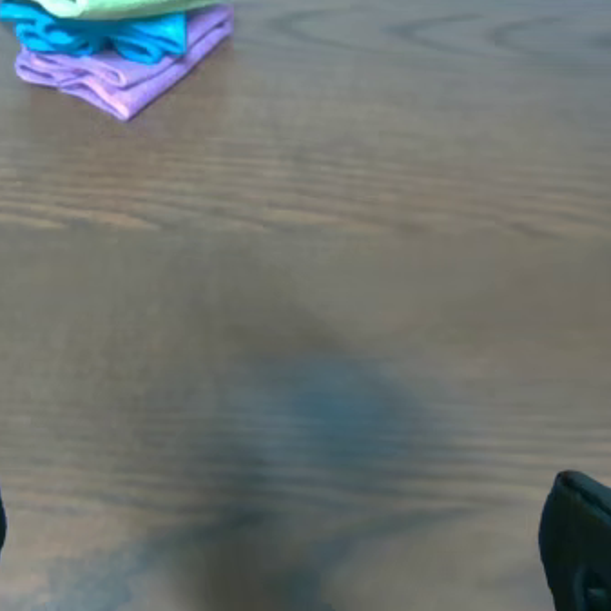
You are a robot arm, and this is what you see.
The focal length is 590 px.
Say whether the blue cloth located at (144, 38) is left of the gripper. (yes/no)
Yes.
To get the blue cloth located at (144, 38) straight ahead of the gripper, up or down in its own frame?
Go up.
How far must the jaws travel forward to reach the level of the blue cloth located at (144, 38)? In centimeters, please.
Estimated 39.6 centimeters.
